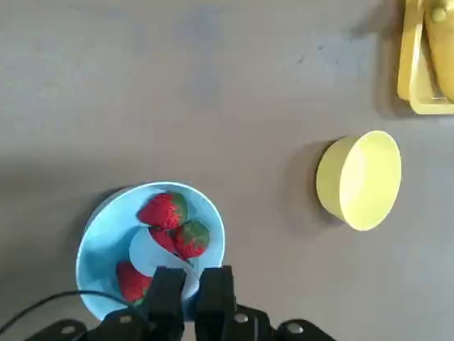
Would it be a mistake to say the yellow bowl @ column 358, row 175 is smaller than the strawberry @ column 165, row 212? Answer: yes
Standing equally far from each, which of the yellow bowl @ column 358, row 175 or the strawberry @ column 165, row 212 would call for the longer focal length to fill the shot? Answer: the strawberry
